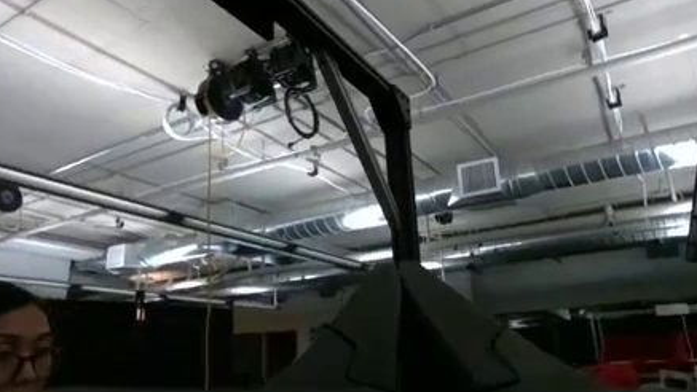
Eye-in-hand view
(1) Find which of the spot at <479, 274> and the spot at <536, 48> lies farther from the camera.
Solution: the spot at <479, 274>
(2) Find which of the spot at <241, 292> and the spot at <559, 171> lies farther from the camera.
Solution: the spot at <241, 292>
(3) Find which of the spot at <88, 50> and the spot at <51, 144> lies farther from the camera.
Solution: the spot at <51, 144>
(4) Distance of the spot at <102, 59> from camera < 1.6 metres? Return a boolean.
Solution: false
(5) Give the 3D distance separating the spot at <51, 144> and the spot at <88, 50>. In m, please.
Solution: 1.2 metres
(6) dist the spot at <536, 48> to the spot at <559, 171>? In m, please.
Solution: 1.2 metres
